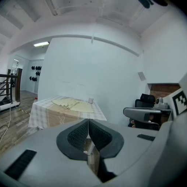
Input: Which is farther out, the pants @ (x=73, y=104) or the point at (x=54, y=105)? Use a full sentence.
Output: Out of the pants @ (x=73, y=104) and the point at (x=54, y=105), the one further from the camera is the pants @ (x=73, y=104).
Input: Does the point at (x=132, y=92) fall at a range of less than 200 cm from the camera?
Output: Yes
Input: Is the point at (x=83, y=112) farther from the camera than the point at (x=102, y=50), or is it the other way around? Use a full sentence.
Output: Of the two, the point at (x=83, y=112) and the point at (x=102, y=50), the farther is the point at (x=102, y=50).
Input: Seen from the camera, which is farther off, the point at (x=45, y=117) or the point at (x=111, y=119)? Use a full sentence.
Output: Given the point at (x=45, y=117) and the point at (x=111, y=119), the farther one from the lens is the point at (x=111, y=119).
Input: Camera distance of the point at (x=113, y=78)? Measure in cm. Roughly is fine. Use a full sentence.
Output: The point at (x=113, y=78) sits 107 cm from the camera.
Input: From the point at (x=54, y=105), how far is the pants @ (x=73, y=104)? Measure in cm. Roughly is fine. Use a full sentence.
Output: The vector from the point at (x=54, y=105) to the pants @ (x=73, y=104) has a length of 23 cm.
